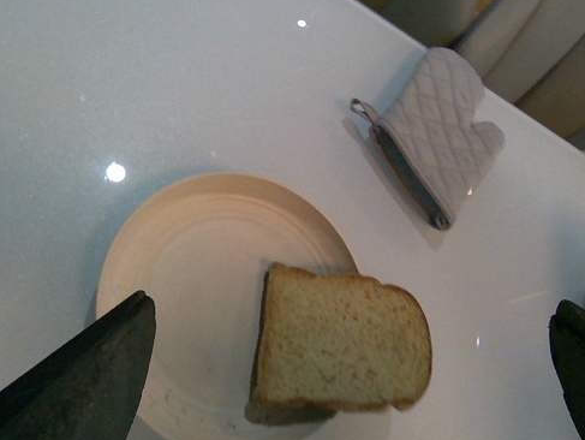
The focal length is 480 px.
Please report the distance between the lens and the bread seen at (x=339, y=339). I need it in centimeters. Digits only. 36.8
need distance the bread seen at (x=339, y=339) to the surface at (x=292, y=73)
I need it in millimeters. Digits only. 310
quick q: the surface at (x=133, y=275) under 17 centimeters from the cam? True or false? False
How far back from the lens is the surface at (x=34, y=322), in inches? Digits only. 12.8
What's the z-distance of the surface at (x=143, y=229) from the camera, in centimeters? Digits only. 36.4
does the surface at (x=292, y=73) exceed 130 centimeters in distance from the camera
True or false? False
